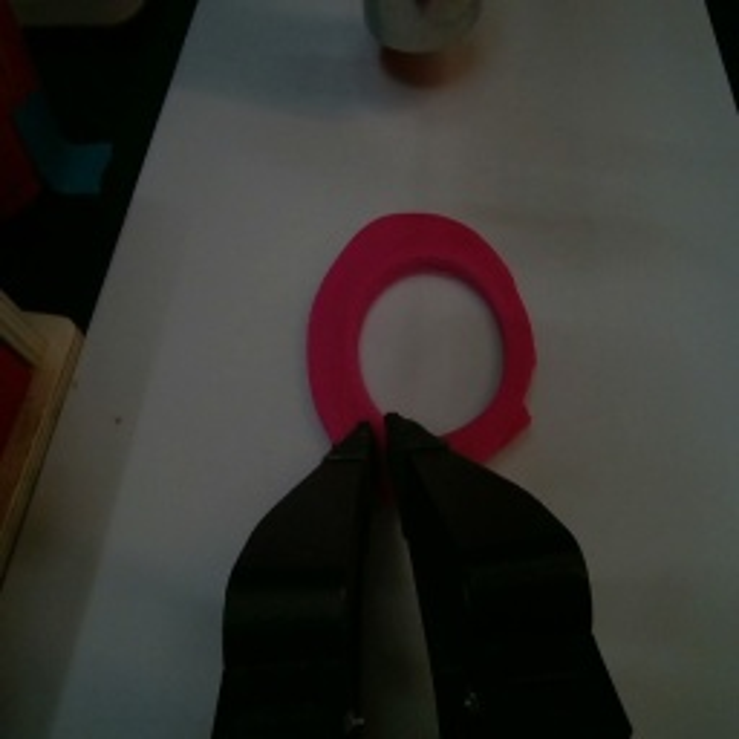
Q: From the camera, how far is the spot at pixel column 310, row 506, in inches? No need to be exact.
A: about 4 in
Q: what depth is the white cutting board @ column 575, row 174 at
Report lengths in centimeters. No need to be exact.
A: about 19 cm
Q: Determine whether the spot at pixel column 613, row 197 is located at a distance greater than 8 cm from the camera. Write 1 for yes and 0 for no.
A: 1
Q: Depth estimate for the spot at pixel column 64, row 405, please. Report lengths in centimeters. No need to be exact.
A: about 16 cm
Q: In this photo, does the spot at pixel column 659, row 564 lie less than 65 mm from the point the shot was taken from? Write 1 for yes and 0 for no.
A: 0
